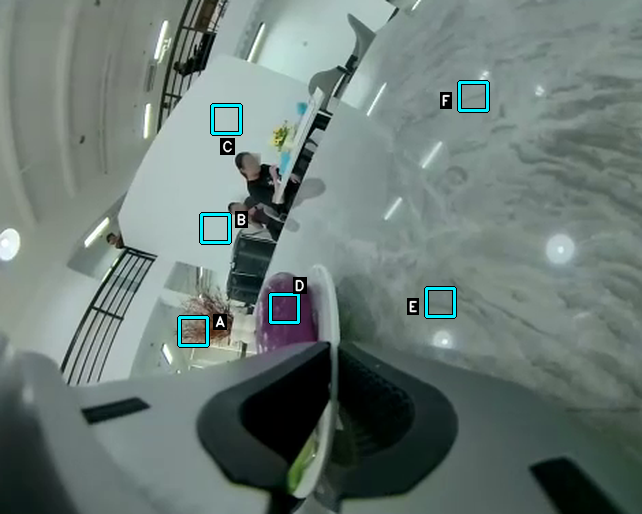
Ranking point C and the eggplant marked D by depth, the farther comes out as point C.
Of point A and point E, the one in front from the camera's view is point E.
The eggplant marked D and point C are 3.38 metres apart.
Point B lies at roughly 3.83 metres from the camera.
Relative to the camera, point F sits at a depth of 0.08 metres.
